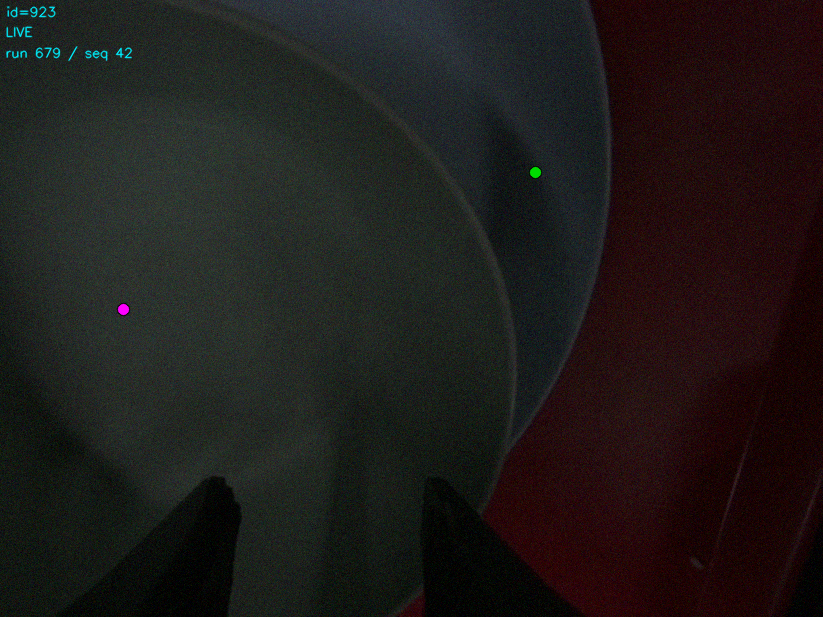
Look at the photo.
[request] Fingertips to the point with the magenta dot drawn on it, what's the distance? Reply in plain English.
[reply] 6.8 centimetres in a straight line.
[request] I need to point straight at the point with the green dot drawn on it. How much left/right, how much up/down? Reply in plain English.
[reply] Just 4.5 centimetres right and 4.6 centimetres up.
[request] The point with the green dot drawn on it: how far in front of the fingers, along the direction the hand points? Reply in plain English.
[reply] 5.1 centimetres forward.
